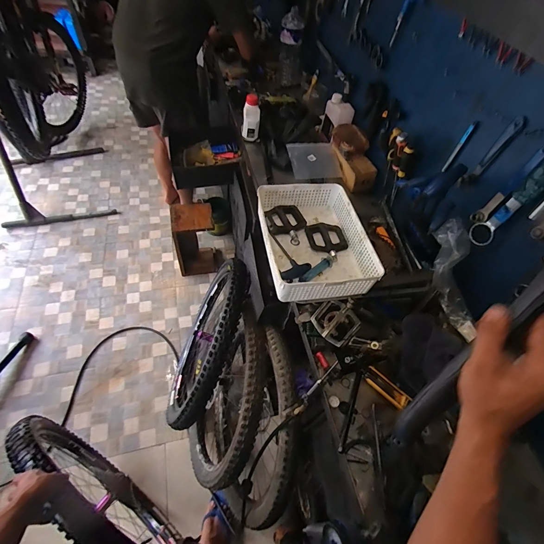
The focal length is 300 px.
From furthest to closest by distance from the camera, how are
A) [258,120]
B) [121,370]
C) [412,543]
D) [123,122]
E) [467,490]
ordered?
[123,122] → [121,370] → [258,120] → [412,543] → [467,490]

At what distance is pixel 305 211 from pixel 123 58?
0.980 metres

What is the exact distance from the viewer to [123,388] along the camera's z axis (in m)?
1.377

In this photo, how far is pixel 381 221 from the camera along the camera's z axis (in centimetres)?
91.9

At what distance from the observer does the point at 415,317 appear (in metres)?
0.712

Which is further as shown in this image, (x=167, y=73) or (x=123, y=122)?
(x=123, y=122)

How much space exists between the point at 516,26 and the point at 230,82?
121.9cm

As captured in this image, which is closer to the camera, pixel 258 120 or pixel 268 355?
pixel 268 355

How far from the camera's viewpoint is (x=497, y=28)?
438 millimetres

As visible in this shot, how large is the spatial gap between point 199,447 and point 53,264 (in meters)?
1.277

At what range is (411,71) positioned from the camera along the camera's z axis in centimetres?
82.5

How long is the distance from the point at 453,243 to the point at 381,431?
456 mm

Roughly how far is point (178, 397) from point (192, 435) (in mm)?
159

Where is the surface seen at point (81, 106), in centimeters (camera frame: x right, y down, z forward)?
(-141.3, -123.1, 222.9)

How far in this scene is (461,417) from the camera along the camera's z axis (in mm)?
327

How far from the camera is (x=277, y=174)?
107.4 cm

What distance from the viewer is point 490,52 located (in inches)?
24.82

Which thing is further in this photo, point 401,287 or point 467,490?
point 401,287

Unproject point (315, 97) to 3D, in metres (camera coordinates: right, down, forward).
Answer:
(0.188, -0.749, 1.288)

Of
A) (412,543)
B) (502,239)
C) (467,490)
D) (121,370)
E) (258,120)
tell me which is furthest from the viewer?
(121,370)

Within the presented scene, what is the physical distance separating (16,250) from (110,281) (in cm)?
54.9

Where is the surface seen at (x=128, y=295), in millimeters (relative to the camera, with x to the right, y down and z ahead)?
(-785, 128, 1638)

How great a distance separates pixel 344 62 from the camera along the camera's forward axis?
3.637 feet
